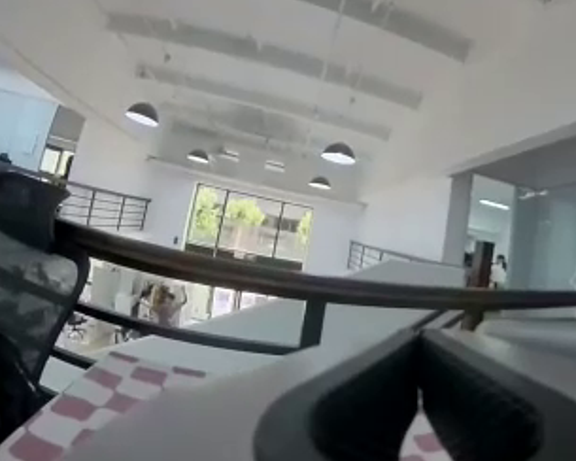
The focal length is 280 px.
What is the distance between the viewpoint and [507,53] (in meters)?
1.945

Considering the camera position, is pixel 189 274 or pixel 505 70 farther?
pixel 505 70

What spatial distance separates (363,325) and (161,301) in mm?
5304

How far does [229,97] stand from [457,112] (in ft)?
12.987

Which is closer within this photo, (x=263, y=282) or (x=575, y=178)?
(x=263, y=282)

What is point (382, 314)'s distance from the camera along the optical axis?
7.597 feet

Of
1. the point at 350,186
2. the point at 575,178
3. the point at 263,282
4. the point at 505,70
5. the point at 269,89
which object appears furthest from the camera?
the point at 350,186

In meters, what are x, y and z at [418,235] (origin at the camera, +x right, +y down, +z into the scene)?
(1.906, 0.108, 3.983)

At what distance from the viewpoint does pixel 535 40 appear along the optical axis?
5.004ft

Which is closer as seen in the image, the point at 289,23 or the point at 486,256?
the point at 486,256

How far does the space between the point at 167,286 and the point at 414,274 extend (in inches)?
216.99

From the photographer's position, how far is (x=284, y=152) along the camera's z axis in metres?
6.350

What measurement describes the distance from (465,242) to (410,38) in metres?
2.800

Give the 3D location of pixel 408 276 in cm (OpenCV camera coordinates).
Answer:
(103.7, 44.0, 239.2)

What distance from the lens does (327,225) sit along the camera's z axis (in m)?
6.038

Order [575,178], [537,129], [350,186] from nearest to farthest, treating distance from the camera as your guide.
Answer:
[537,129]
[575,178]
[350,186]

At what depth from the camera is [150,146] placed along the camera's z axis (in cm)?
660.2

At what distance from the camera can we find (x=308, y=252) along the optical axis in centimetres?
604.4

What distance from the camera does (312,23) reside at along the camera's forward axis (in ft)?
10.415

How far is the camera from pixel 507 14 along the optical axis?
5.970ft

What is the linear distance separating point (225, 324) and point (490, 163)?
10.021ft

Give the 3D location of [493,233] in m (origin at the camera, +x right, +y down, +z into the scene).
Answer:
(3.098, 0.129, 3.622)

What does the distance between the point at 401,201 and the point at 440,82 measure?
2122mm
